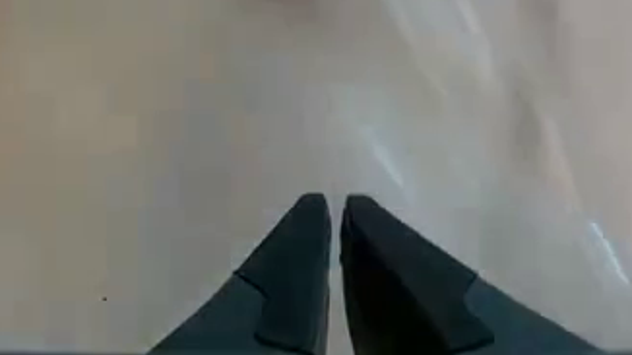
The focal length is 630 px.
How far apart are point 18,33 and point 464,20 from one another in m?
0.15

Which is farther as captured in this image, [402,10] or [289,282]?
[402,10]

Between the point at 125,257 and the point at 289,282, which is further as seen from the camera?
the point at 125,257

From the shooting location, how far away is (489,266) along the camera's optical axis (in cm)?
21.6

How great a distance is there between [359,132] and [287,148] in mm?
25

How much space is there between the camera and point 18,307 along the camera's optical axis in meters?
0.19

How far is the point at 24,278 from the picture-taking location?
187 millimetres

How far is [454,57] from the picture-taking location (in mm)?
223

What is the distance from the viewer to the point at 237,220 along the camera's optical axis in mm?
201

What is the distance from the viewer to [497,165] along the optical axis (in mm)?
222

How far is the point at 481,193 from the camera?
219 mm

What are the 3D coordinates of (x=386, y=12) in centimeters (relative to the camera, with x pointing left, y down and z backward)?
(-2.5, -5.9, -22.1)

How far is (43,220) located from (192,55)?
0.230 ft

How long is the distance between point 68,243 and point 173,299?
0.119 feet

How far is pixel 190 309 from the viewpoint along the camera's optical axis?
19.6cm

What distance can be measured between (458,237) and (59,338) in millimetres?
130

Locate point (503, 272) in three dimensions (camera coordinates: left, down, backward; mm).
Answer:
(-63, 31, -217)

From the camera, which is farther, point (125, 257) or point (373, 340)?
point (125, 257)

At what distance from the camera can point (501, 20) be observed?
0.752 ft

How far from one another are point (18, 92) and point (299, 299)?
159 millimetres

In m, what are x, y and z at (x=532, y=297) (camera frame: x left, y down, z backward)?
(-0.073, 0.040, -0.218)
